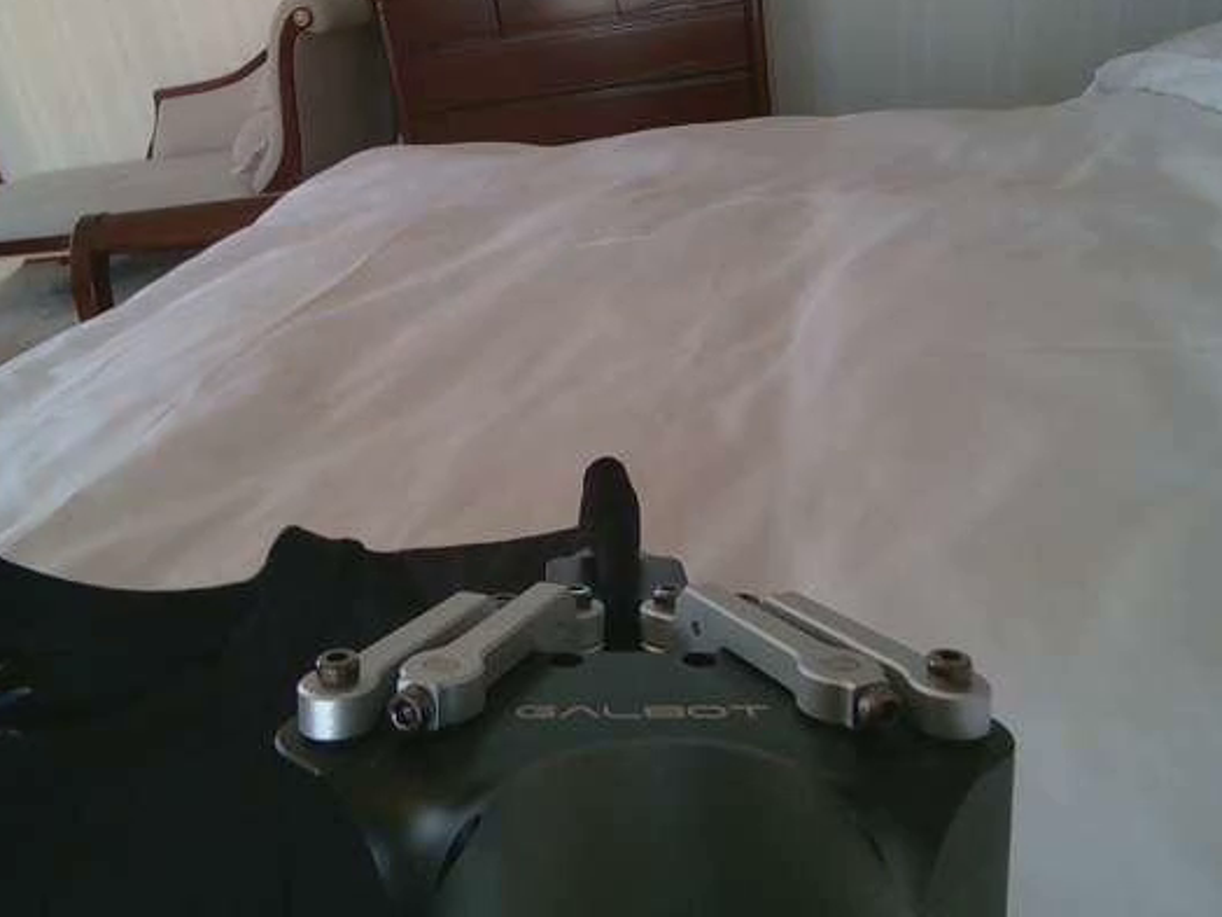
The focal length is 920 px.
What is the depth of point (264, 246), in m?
0.990
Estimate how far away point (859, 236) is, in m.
0.667
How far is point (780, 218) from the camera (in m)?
0.762
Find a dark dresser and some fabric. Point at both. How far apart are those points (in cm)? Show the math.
Dark dresser: at (614, 31), depth ≈ 259.5 cm
Fabric: at (33, 206), depth ≈ 308.1 cm
Difference across the image ≈ 198.9 cm
Depth difference = 308.1 − 259.5 = 48.6 cm
Total distance = √(difference across the image² + depth difference²) = √(198.9² + 48.6²) = 204.8 cm
